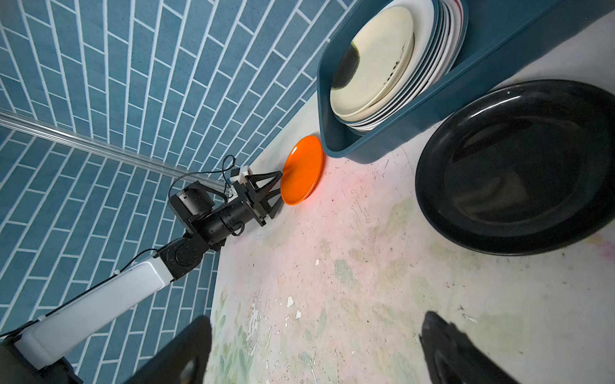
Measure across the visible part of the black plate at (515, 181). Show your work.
True size ≈ 14.7 cm
Opposite edges: (515, 84), (515, 254)
Size in the image = 254 − 84 = 170 px
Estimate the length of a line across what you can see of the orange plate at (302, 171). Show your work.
True size ≈ 15.1 cm
Opposite edges: (287, 204), (316, 137)
Size in the image = √((316 − 287)² + (204 − 137)²) = 73 px
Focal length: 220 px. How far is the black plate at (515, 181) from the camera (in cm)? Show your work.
Distance from the camera = focal length × true size / size in the image = 220 × 14.7 / 170 = 19.0 cm
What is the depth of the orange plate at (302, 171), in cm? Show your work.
Distance from the camera = focal length × true size / size in the image = 220 × 15.1 / 73 = 45.5 cm
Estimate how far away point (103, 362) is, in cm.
58.9
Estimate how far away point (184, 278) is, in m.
0.78
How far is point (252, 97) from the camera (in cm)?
59.7
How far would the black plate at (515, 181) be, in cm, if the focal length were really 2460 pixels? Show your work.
Distance from the camera = focal length × true size / size in the image = 2460 × 14.7 / 170 = 212.7 cm
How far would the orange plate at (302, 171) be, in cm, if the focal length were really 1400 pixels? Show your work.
Distance from the camera = focal length × true size / size in the image = 1400 × 15.1 / 73 = 289.6 cm
